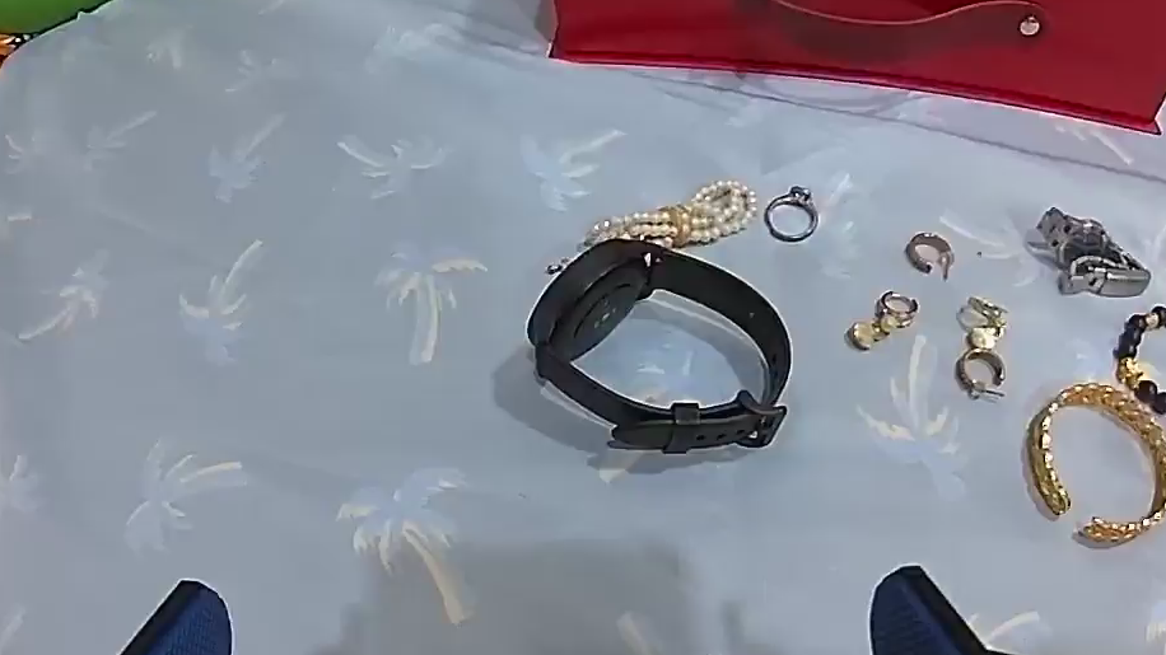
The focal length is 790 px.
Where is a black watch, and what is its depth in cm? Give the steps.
Pixel: (610, 279)
Edges: (528, 332), (789, 362)
Size in the image = √((789 − 528)² + (362 − 332)²) = 263 px
Actual size ≈ 8.4 cm
Distance from the camera = focal length × actual size / size in the image = 790 × 8.4 / 263 = 25.2 cm
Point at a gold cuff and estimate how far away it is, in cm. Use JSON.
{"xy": [1105, 532], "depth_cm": 20.2}
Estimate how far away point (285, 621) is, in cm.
22.5
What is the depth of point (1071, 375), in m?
0.24
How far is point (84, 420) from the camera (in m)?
0.27
